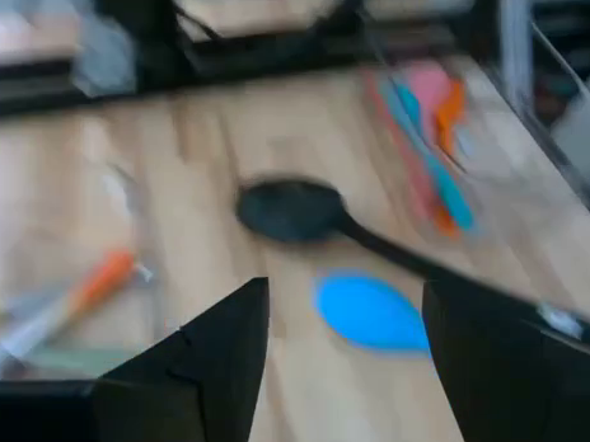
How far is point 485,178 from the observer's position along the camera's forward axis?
15.52 inches

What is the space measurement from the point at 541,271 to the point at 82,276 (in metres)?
0.378

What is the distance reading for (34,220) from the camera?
35.6cm

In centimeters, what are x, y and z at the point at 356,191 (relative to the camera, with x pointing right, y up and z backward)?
(5.8, 2.8, -38.3)

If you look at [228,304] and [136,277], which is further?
[136,277]

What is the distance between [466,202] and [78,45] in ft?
1.459

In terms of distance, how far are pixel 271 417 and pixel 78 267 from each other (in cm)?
19.3

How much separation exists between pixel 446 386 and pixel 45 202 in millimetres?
378

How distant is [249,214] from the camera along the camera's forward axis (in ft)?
1.117

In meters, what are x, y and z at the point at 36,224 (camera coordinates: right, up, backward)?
(-0.219, -0.003, -0.354)

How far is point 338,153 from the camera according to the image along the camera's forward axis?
16.07 inches

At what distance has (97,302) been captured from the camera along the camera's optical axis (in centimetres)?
31.5

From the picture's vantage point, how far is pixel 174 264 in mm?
338

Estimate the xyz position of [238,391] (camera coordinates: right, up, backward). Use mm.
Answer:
(-11, -32, -78)

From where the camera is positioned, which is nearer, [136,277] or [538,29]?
[136,277]

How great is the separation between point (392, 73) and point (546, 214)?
227 mm

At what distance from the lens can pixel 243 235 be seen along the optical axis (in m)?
0.354

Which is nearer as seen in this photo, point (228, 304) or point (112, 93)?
point (228, 304)

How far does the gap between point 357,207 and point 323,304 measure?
0.329 feet

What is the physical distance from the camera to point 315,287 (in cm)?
33.0

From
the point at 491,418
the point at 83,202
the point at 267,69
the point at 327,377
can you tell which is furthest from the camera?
the point at 267,69

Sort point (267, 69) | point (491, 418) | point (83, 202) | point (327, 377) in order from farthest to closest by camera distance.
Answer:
point (267, 69) > point (83, 202) > point (327, 377) > point (491, 418)

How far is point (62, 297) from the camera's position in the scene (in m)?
0.312
